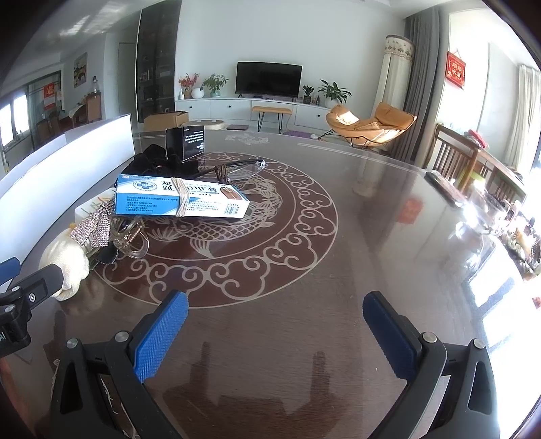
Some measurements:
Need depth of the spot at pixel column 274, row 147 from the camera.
As far as I can tell, the spot at pixel column 274, row 147 is 0.439 metres from the camera.
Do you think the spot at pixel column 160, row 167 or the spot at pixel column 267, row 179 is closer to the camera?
Comparing the spot at pixel column 160, row 167 and the spot at pixel column 267, row 179, the smaller distance from the camera belongs to the spot at pixel column 160, row 167.
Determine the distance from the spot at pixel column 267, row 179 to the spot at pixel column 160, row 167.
The Euclidean distance from the spot at pixel column 267, row 179 to the spot at pixel column 160, row 167 measures 0.162 metres.
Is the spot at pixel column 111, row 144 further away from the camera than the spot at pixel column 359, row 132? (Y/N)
N
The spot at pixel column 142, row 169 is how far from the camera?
From the lens, the spot at pixel column 142, row 169 is about 0.213 metres away.
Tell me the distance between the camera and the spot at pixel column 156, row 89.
In this image, the depth of the spot at pixel column 156, row 89 is roughly 2.357 metres.
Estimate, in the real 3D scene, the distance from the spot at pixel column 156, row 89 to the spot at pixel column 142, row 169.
The distance of the spot at pixel column 156, row 89 from the spot at pixel column 142, row 169 is about 3.534 metres.
